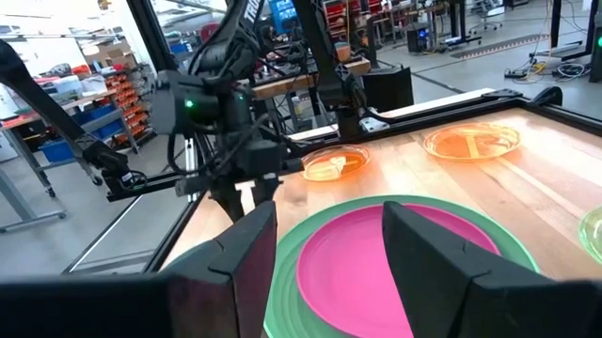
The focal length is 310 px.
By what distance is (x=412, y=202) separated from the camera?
376 mm

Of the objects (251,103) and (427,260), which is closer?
(427,260)

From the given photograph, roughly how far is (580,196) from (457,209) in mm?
168

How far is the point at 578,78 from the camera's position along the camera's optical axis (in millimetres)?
2953

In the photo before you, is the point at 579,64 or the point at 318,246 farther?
the point at 579,64

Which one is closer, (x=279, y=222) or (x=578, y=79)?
(x=279, y=222)

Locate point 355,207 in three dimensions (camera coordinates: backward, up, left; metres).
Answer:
(-0.393, -0.051, -0.071)

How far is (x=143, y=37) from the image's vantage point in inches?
25.01

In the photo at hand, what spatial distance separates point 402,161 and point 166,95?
0.419 metres

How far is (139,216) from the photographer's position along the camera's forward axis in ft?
9.057

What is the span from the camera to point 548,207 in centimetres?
36.7

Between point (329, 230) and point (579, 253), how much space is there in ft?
0.826

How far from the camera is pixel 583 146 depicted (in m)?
0.461

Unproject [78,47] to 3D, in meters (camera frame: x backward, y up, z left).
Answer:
(-4.467, 1.790, 3.264)

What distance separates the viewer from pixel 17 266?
2.442m

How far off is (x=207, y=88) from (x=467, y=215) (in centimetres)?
34.2

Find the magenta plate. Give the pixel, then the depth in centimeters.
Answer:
[376,263], 32.3 centimeters

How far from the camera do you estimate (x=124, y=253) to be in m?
2.246
